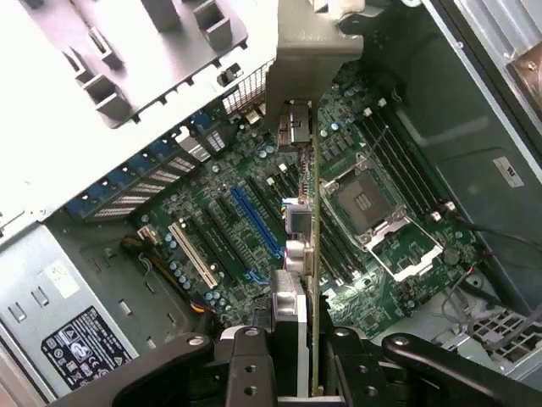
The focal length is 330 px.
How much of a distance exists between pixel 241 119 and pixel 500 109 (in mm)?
246

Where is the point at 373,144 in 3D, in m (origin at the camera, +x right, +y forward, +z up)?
(0.122, 0.391, 0.074)

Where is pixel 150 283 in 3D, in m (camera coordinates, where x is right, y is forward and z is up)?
(-0.122, 0.340, -0.078)

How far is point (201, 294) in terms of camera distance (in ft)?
1.271

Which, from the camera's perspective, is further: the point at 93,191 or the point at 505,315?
the point at 505,315

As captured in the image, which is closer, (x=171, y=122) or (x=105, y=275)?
(x=171, y=122)

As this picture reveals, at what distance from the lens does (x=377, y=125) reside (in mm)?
390

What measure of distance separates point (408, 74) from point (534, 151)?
0.137 meters

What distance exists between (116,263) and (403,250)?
0.314 m

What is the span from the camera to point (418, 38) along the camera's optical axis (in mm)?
279

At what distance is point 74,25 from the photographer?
395 mm

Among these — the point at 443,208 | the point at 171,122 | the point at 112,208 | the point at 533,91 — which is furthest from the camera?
the point at 533,91

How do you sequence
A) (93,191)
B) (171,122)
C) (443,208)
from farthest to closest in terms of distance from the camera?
1. (443,208)
2. (93,191)
3. (171,122)

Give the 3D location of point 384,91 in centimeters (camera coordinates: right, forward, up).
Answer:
(13.3, 38.7, 13.5)

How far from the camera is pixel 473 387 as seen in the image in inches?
3.12

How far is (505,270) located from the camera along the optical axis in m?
0.394

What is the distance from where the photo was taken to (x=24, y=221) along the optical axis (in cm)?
24.0

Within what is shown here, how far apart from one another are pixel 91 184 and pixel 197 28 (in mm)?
262

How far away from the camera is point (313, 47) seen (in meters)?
0.091

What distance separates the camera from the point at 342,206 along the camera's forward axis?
392 mm

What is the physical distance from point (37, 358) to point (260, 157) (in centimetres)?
27.4

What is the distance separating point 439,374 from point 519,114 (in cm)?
24.1
